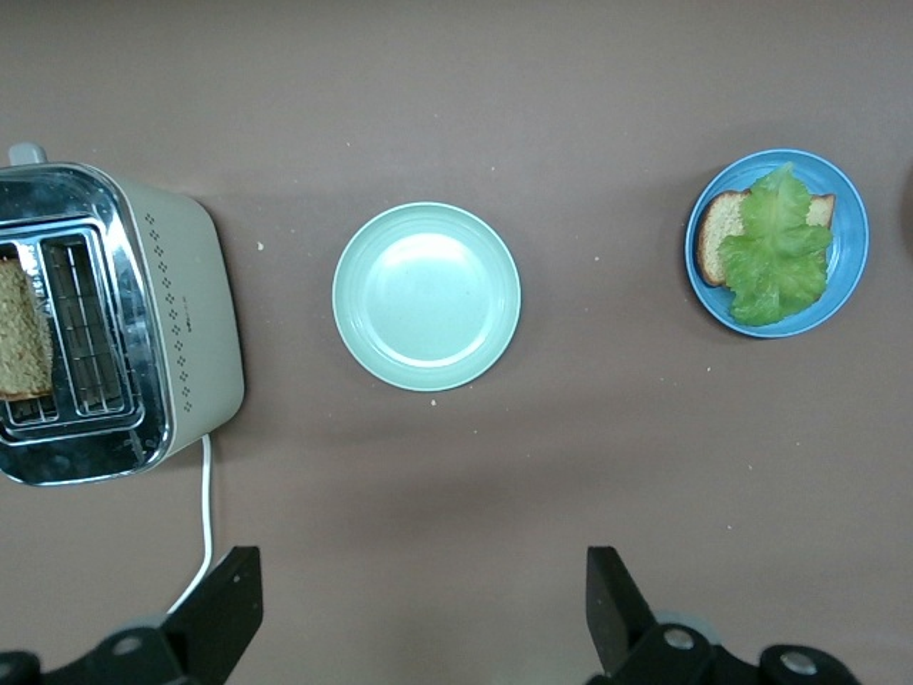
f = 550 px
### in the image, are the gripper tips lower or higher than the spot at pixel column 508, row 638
higher

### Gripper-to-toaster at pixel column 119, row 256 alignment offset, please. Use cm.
left: 25.2, then up: 11.0

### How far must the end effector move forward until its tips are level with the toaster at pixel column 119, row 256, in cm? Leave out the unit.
26.6

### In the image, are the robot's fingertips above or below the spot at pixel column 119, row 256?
below

